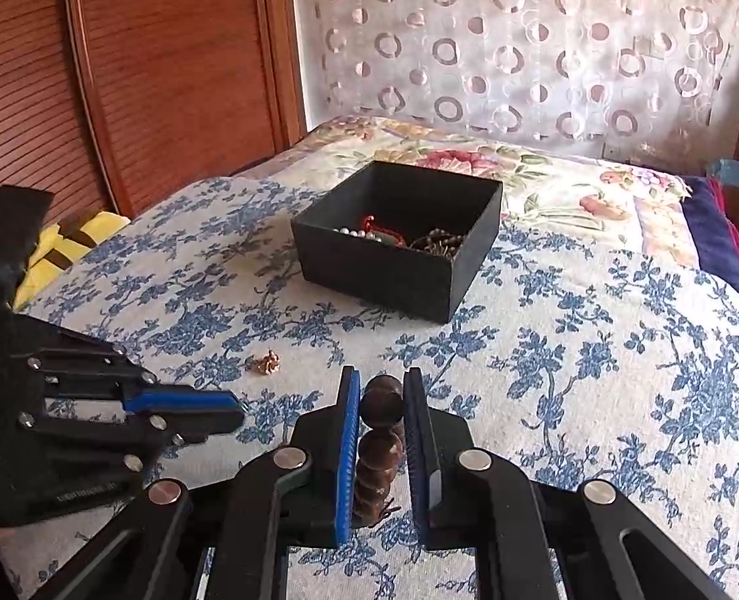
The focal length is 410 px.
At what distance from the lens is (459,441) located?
0.298 feet

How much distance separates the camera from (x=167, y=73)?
0.887 meters

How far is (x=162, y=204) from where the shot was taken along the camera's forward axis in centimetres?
48.9

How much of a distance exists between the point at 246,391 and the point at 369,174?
22.5 centimetres

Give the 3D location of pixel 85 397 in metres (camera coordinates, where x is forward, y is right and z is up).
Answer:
(0.163, -0.143, -0.051)

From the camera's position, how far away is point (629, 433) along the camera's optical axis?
194 mm

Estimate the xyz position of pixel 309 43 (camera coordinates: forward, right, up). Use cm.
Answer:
(201.9, -36.2, 150.3)

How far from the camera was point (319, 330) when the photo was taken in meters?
0.287

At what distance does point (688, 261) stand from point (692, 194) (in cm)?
42.2

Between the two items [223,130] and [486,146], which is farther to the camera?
[486,146]

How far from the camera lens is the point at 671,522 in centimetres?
14.5

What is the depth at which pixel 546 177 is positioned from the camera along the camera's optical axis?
3.618ft

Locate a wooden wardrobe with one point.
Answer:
[54,34]

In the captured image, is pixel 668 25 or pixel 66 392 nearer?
pixel 66 392

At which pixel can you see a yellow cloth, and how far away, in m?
(54, 246), 0.574 m

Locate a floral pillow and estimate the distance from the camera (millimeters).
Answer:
[515, 165], 1166 millimeters

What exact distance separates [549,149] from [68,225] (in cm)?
208.2

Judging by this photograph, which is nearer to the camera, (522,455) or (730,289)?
(522,455)

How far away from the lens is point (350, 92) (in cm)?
214.0
